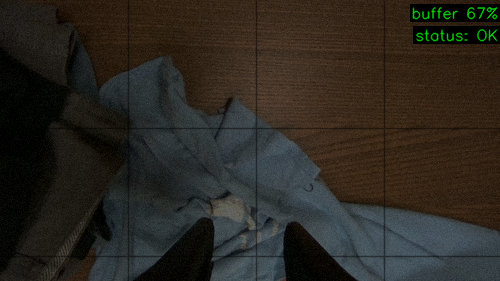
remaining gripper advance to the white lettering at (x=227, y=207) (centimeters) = 17.3
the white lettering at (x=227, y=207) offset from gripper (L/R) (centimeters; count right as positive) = -2.8
